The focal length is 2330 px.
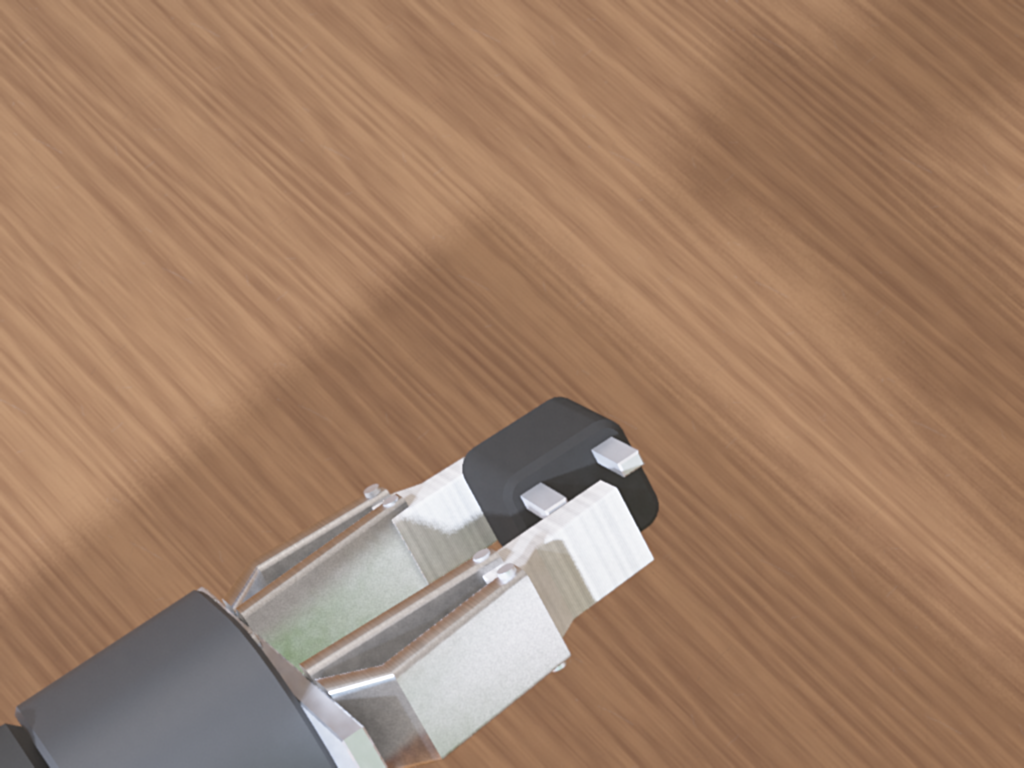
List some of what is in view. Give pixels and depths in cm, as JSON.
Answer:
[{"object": "plug", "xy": [554, 467], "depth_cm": 59.4}]

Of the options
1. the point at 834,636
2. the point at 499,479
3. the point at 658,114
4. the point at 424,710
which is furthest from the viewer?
the point at 658,114

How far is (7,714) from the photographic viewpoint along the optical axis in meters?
1.568

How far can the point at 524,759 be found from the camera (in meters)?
1.549

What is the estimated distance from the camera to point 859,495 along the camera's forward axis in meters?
1.630

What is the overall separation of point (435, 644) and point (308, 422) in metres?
1.132

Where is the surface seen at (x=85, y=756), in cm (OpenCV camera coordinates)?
(-9.9, 8.6, 53.9)

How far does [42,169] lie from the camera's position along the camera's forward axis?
175.8cm

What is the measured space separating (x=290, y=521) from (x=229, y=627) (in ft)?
3.524

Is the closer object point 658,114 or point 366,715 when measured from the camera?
point 366,715

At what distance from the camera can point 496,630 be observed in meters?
0.545

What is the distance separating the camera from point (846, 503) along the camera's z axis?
1.628 m

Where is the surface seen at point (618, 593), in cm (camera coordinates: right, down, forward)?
(7.3, 14.4, 160.1)

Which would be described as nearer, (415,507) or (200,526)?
(415,507)

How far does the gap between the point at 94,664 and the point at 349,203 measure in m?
1.184

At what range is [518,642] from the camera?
548mm

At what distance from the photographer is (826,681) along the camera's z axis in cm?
157.0
